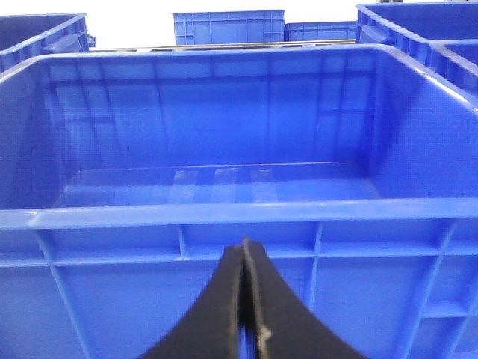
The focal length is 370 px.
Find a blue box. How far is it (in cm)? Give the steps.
Pixel: (231, 26)
Edges: (174, 29), (284, 25)
Size in pixels = sqrt((284 - 174)**2 + (29 - 25)**2) = 110 px
Actual size ~ 42.3 cm
Depth = focal length * actual size / size in pixels = 370 * 42.3 / 110 = 142.3 cm
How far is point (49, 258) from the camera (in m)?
0.185
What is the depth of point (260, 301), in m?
0.080
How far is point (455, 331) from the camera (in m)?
0.222
